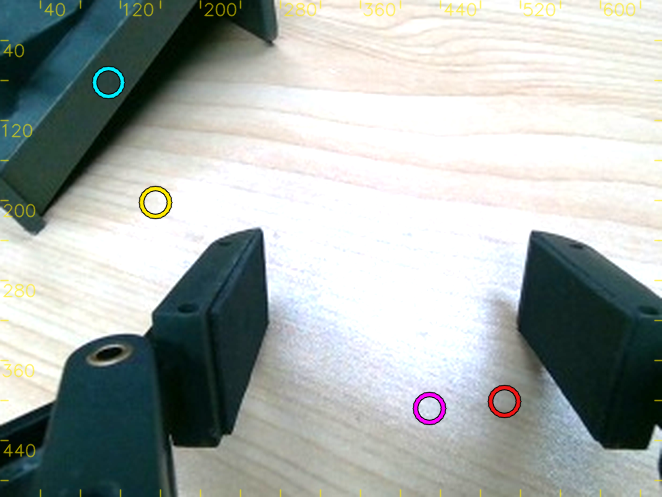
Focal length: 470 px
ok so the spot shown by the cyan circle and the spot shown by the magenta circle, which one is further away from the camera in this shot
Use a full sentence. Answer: Between the spot shown by the cyan circle and the spot shown by the magenta circle, the more distant from the lens is the spot shown by the cyan circle.
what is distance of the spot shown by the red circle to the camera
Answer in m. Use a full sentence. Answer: The camera is separated from the spot shown by the red circle by 0.095 m.
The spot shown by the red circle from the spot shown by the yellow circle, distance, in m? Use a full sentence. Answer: As the crow flies, the spot shown by the red circle to the spot shown by the yellow circle is 0.098 m.
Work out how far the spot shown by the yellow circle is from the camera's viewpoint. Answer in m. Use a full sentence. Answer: The estimated depth of the spot shown by the yellow circle from the camera is 0.125 m.
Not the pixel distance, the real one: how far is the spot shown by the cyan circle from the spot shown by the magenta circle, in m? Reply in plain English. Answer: Straight-line distance, the spot shown by the cyan circle to the spot shown by the magenta circle: 0.108 m.
